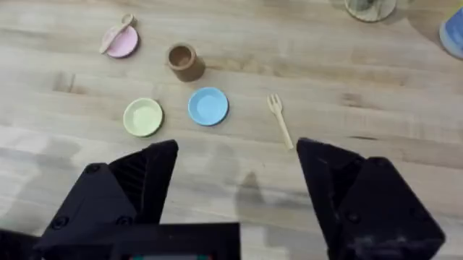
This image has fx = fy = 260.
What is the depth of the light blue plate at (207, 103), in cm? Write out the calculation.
Real span: about 7.9 cm
Edge pixels: (188, 106), (228, 106)
Apparent span = 228 - 188 = 40 px
Distance from the camera = focal length * real span / apparent span = 260 * 7.9 / 40 = 51.4 cm
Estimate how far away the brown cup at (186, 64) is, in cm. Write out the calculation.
Real span: about 7.8 cm
Edge pixels: (172, 46), (197, 78)
Apparent span = sqrt((197 - 172)^2 + (78 - 46)^2) = 41 px
Distance from the camera = focal length * real span / apparent span = 260 * 7.8 / 41 = 49.5 cm
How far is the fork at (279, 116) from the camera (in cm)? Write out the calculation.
Real span: about 11.1 cm
Edge pixels: (271, 95), (292, 148)
Apparent span = sqrt((292 - 271)^2 + (148 - 95)^2) = 57 px
Distance from the camera = focal length * real span / apparent span = 260 * 11.1 / 57 = 50.6 cm
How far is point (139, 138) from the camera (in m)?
0.526
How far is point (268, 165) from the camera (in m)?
0.488
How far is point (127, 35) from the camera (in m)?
0.583
